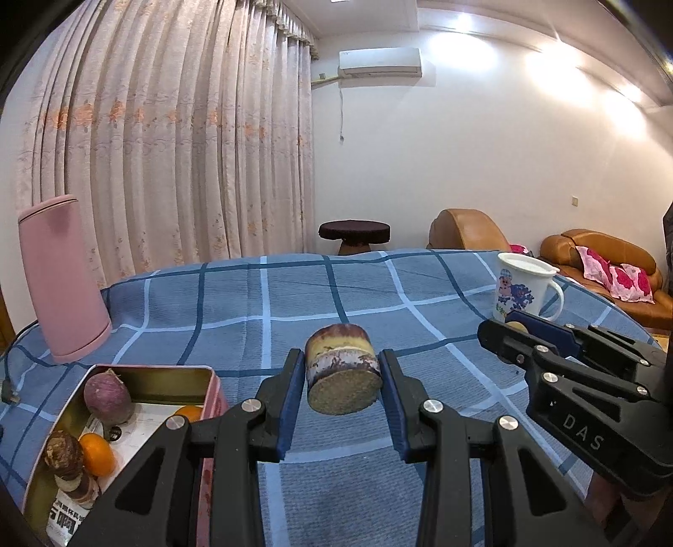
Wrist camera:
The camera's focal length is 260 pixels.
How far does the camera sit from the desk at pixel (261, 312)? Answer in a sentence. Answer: The desk at pixel (261, 312) sits about 0.35 metres away.
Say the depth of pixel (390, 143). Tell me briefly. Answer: Roughly 2.20 metres from the viewpoint.
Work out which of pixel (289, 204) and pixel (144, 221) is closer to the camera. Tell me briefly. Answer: Pixel (144, 221), by the look of it.
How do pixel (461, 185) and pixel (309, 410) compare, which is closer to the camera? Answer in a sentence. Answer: Pixel (309, 410) is closest.
